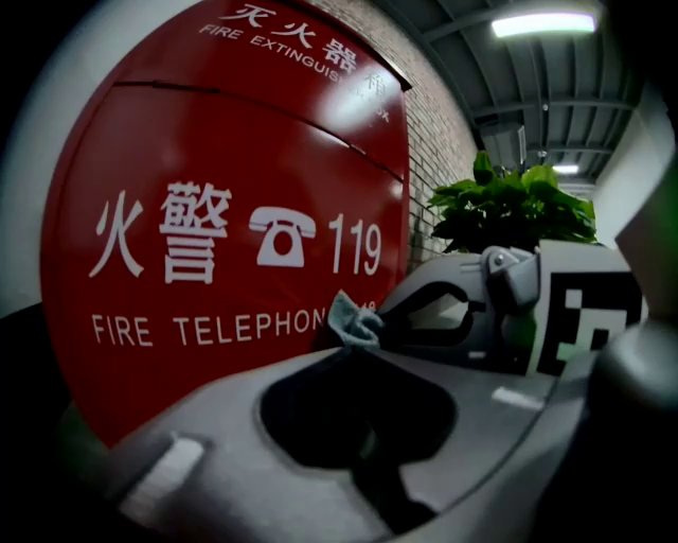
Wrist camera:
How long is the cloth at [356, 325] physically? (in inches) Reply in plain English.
At full length, the cloth at [356, 325] measures close to 1.9 inches.
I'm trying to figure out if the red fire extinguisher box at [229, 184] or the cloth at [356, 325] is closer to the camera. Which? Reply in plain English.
Between the red fire extinguisher box at [229, 184] and the cloth at [356, 325], the one more in the foreground is the red fire extinguisher box.
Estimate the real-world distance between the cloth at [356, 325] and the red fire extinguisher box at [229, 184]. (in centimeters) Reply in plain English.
The red fire extinguisher box at [229, 184] lies at a distance from the cloth at [356, 325] of about 13.5 centimeters.
